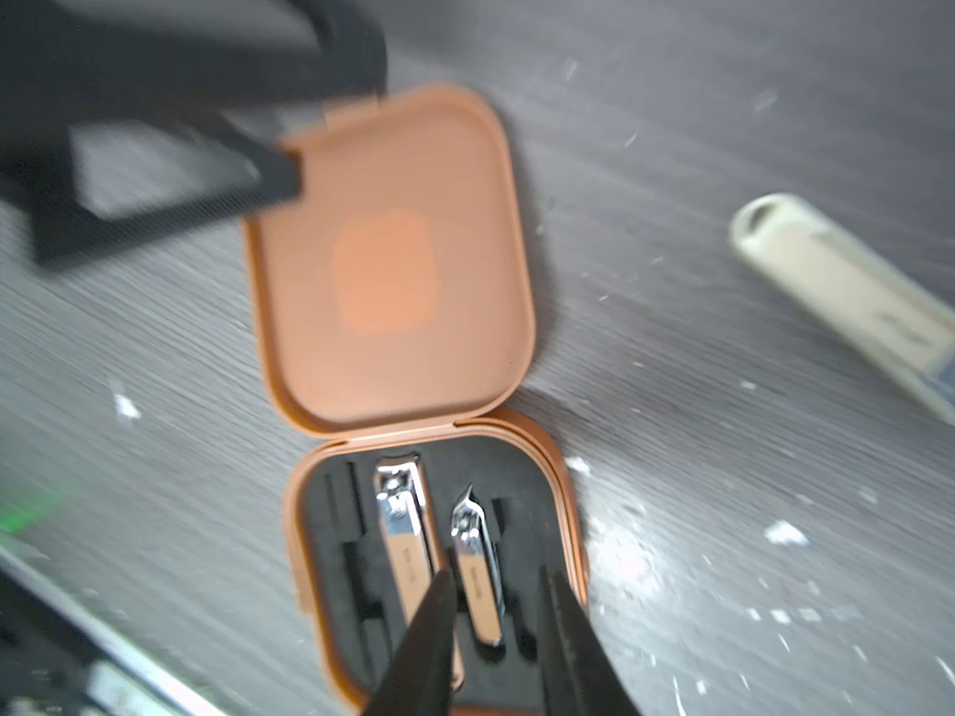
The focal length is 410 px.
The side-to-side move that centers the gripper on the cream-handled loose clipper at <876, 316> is 10 cm right.
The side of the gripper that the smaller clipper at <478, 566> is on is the left.
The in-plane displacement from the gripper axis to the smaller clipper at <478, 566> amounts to 1 cm left and 4 cm down.
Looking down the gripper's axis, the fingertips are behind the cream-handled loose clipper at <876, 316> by 5 cm.
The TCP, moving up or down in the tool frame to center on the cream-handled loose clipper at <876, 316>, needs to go 4 cm up.
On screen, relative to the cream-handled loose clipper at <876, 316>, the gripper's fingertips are lower.
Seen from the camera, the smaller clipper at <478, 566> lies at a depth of 15 cm.
